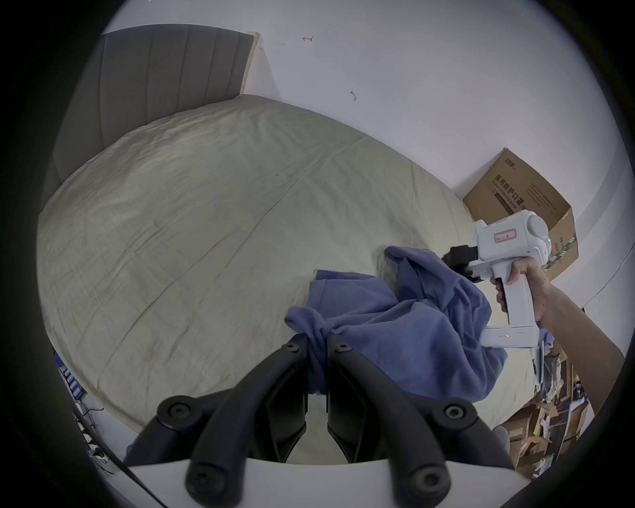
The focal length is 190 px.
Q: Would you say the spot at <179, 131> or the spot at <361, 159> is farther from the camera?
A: Probably the spot at <361, 159>.
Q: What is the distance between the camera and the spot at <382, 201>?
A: The camera is 419 mm from the spot at <382, 201>.
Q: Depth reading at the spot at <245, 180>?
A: The spot at <245, 180> sits about 298 mm away.
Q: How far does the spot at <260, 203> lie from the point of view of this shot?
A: 279 mm from the camera.
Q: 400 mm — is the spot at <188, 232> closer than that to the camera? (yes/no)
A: Yes.
